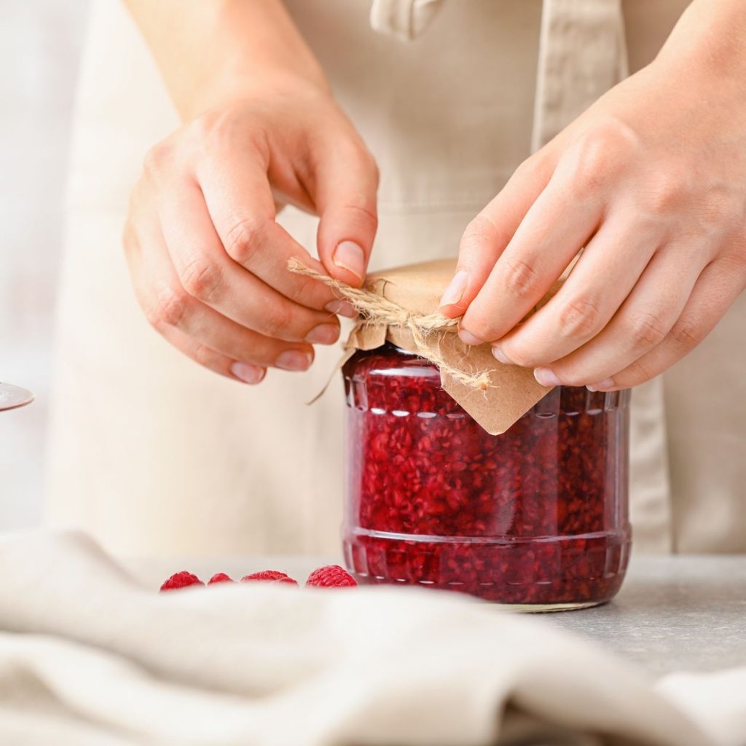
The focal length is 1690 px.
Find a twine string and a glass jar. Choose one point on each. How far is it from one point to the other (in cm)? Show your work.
Twine string: pixel (402, 320), depth ≈ 50.7 cm
Glass jar: pixel (484, 489), depth ≈ 50.4 cm
Difference across the image ≈ 5.6 cm
Depth difference = 50.7 - 50.4 = 0.3 cm
Distance = sqrt(difference across the image^2 + depth difference^2) = sqrt(5.6^2 + 0.3^2) = 5.6 cm
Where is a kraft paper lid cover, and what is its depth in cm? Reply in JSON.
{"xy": [448, 345], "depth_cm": 50.3}
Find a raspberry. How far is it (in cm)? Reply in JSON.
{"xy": [269, 578], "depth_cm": 48.6}
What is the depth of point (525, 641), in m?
0.34
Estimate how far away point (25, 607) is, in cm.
39.6
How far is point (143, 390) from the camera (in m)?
0.71
